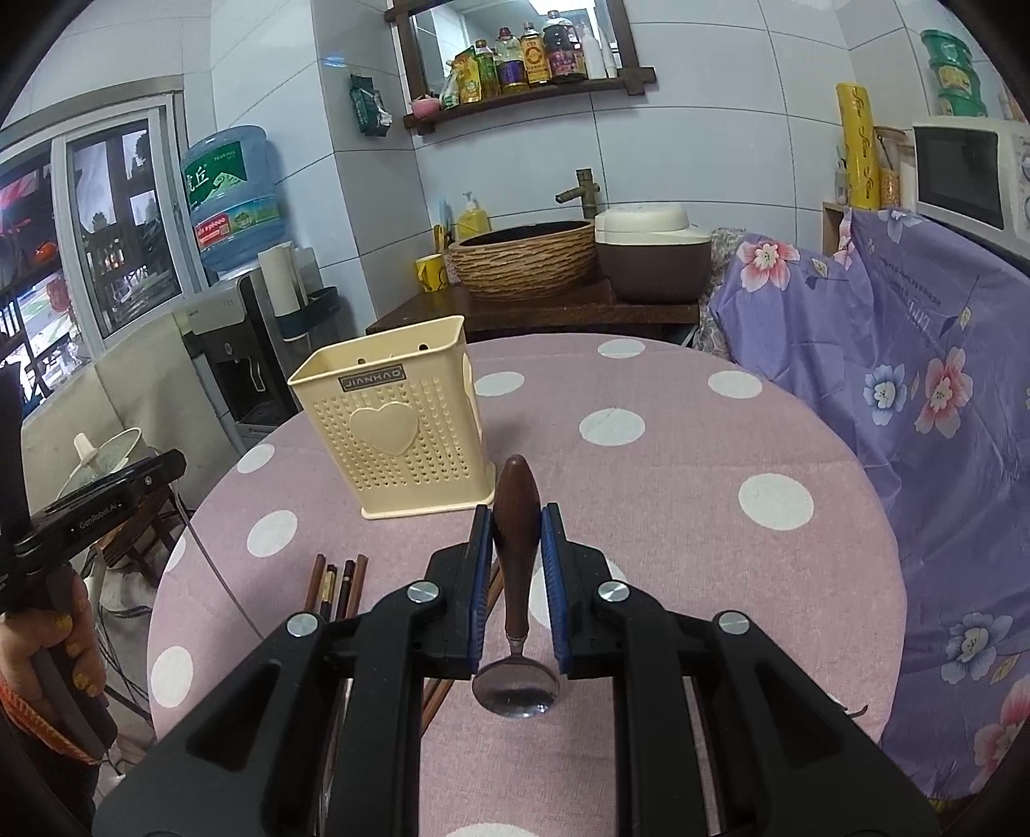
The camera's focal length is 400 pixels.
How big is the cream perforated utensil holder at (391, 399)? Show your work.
Real size ≈ 16.6 cm
Edges: (372, 334), (410, 514)
Size in the image = sqrt((410 - 372)^2 + (514 - 334)^2) = 184 px
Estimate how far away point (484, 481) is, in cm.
34.1
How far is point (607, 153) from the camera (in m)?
0.942
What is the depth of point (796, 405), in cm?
37.5
